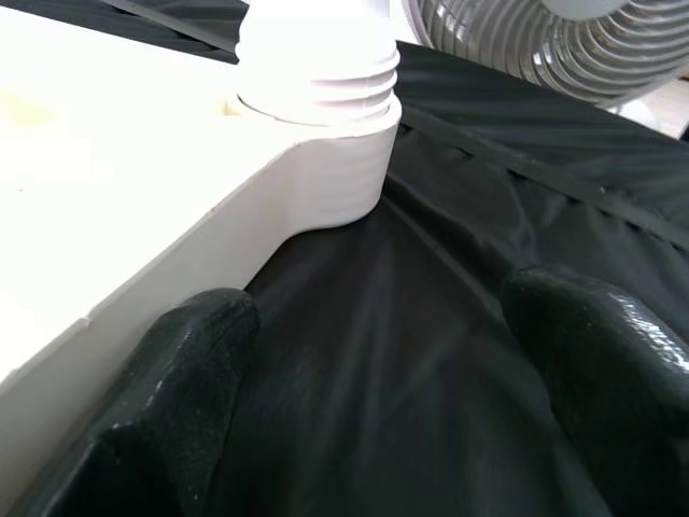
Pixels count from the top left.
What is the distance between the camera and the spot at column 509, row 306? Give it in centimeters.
approximately 9.7 centimeters

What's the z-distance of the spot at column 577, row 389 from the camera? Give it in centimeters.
approximately 7.1 centimeters

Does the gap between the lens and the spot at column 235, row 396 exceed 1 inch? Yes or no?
yes

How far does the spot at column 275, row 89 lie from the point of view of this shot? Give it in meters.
approximately 0.133 meters

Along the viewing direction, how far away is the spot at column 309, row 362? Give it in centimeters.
approximately 11.7 centimeters

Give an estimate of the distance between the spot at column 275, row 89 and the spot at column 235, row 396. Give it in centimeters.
approximately 9.2 centimeters

